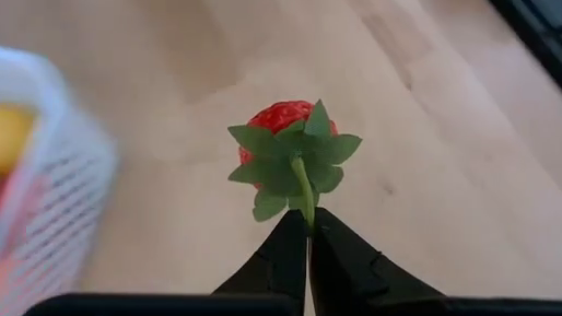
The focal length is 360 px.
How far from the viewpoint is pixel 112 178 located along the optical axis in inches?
8.54

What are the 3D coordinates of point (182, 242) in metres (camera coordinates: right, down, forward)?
(-0.058, 0.050, 0.206)

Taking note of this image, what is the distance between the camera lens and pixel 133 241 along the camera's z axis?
0.206m

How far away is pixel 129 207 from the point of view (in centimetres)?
21.2

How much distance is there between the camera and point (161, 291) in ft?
0.649

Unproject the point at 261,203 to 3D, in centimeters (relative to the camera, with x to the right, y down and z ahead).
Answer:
(-0.6, 1.5, 11.4)

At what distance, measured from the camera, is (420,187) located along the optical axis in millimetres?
216

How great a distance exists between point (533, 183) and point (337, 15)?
0.167 m

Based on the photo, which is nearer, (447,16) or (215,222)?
(215,222)

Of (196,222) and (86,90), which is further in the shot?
(86,90)

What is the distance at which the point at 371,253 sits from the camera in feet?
0.247

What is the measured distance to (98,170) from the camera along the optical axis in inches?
7.93

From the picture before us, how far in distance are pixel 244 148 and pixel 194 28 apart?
0.174 meters

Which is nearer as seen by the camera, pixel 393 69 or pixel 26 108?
pixel 26 108

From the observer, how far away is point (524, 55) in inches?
9.64

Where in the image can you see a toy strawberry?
(288,142)

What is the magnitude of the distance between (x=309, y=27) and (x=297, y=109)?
0.161m

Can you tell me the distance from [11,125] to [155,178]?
80 millimetres
